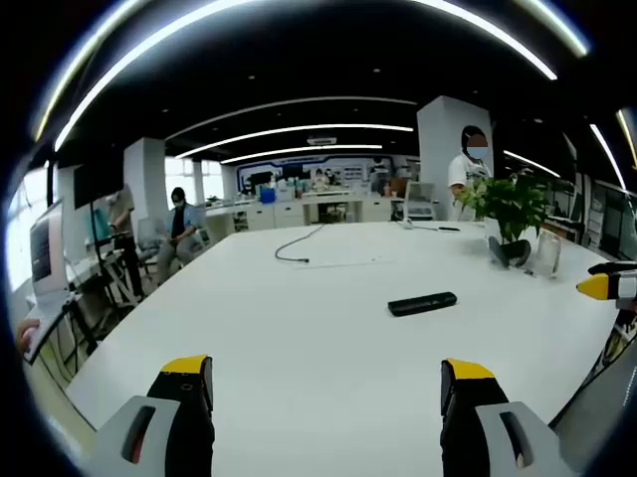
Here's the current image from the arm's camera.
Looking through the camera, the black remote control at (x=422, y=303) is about 15.0 inches away.
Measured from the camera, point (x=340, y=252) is 28.3 inches away.
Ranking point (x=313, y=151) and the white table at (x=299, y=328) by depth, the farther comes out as point (x=313, y=151).
